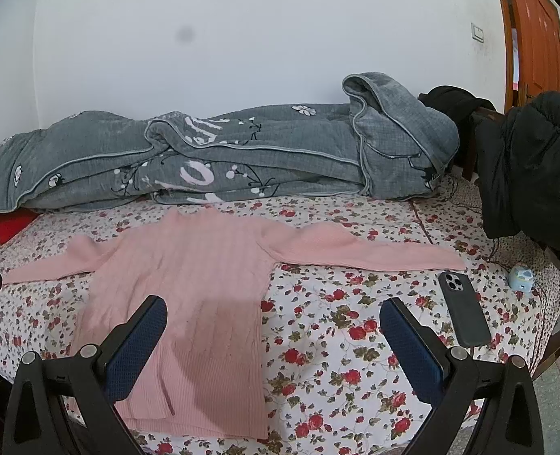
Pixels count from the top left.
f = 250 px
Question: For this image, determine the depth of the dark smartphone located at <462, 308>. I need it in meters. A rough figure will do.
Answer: 0.30 m.

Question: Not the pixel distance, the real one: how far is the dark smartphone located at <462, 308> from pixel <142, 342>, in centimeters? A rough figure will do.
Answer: 42 cm.

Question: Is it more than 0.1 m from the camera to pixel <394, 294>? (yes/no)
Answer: Yes.

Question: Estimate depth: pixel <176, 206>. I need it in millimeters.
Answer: 661 mm.

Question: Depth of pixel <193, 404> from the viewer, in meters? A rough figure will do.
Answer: 0.23 m.

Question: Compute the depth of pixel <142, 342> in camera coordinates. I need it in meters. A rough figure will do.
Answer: 0.08 m.

